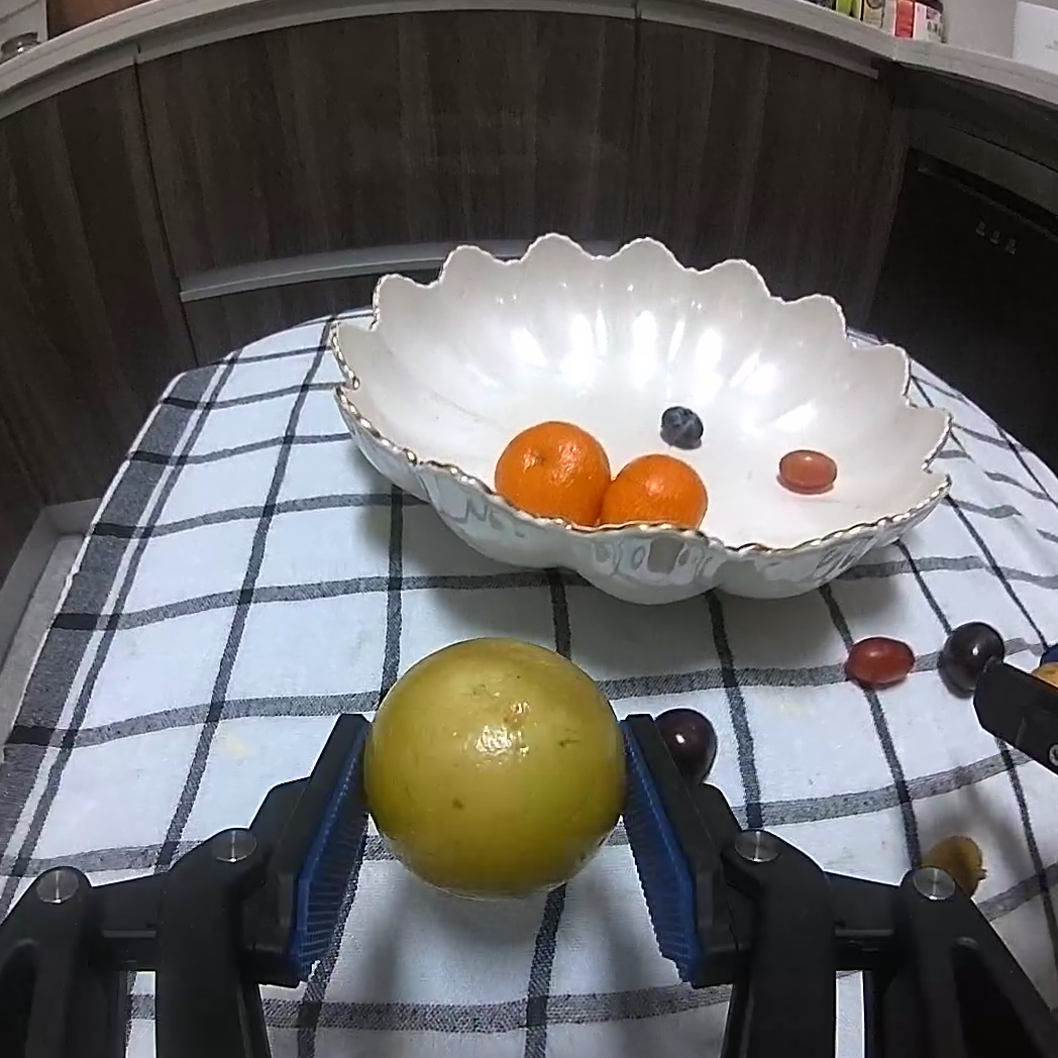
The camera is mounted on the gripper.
Q: Tell me the width of the yellow-green fruit near (492, 751) in the real world. A rough figure will do.
A: 4 centimetres
Q: Which one's nearer, the checked cloth or the white scalloped bowl?
A: the checked cloth
Q: Quick one: the blueberry near (682, 428) or the yellow-green fruit near (492, 751), which is farther out from the camera?
A: the blueberry
